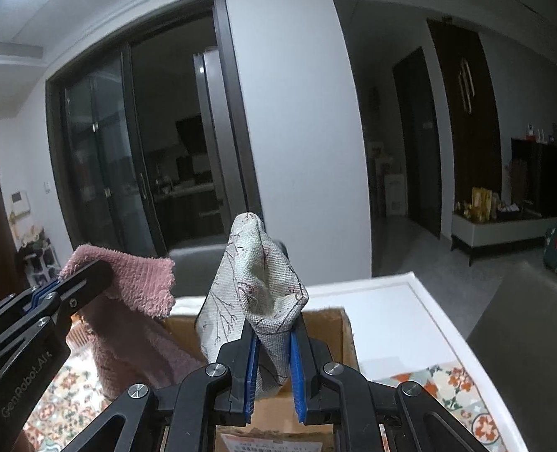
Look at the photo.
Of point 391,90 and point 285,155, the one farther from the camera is point 391,90.
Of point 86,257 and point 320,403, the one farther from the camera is point 86,257.
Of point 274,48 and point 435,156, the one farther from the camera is point 435,156.
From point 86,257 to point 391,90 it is 3.76 m.
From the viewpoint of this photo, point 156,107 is 3.15 m away.
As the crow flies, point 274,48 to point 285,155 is 0.61 m.
